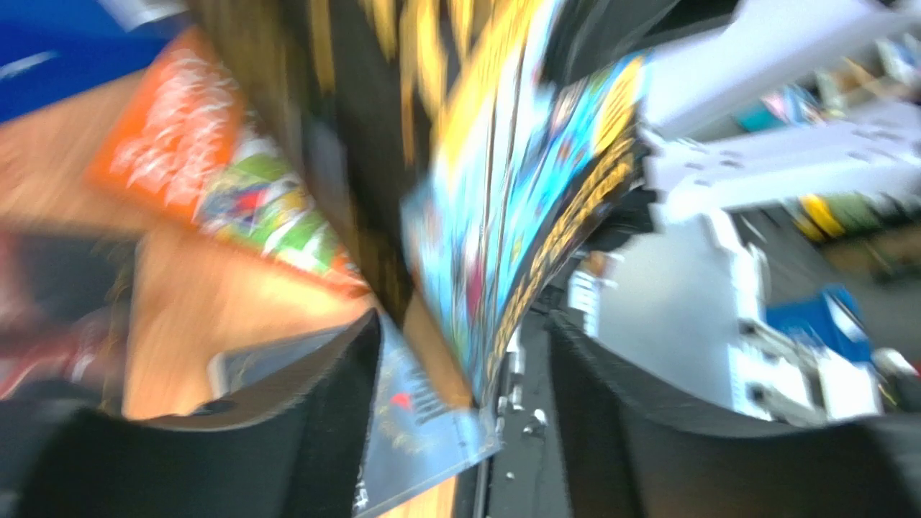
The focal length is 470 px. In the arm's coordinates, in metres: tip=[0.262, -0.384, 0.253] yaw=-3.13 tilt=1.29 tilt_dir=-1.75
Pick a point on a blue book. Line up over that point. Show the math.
Blue book: pixel (75, 42)
Spot straight below the gripper: (282, 385)
Offset right in the image ~ -0.170 m
Offset up in the image ~ 0.211 m
Image right, in the arm's axes = (cos(yaw), sin(yaw)) = (cos(-3.13), sin(-3.13)) = (-1.000, -0.012)
Image up, in the arm's axes = (-sin(yaw), cos(yaw)) = (0.012, -1.000)
Move = offset right * image right + offset up * image up = -0.170 * (-1.000, -0.012) + 0.211 * (0.012, -1.000) = (0.173, -0.209) m
Target = tip + move = (0.262, -0.384) + (0.173, -0.209) = (0.435, -0.593) m
Distance to move = sqrt(0.173**2 + (-0.209)**2) = 0.271 m
Lined up already (within 0.02 m)? 0.271 >= 0.02, so no
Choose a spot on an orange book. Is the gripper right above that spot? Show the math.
Orange book: pixel (187, 159)
Spot straight below the gripper: (282, 385)
Offset right in the image ~ -0.090 m
Offset up in the image ~ 0.140 m
Image right, in the arm's axes = (cos(yaw), sin(yaw)) = (cos(-3.13), sin(-3.13)) = (-1.000, -0.012)
Image up, in the arm's axes = (-sin(yaw), cos(yaw)) = (0.012, -1.000)
Move = offset right * image right + offset up * image up = -0.090 * (-1.000, -0.012) + 0.140 * (0.012, -1.000) = (0.092, -0.139) m
Target = tip + move = (0.262, -0.384) + (0.092, -0.139) = (0.354, -0.523) m
Distance to move = sqrt(0.092**2 + (-0.139)**2) = 0.167 m
Lined up (within 0.02 m)? 0.167 >= 0.02, so no
